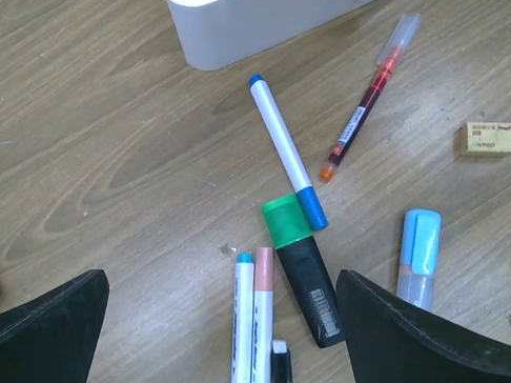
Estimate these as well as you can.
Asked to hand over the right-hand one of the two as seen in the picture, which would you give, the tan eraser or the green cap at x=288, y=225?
The tan eraser
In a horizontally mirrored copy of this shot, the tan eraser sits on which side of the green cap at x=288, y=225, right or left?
Left
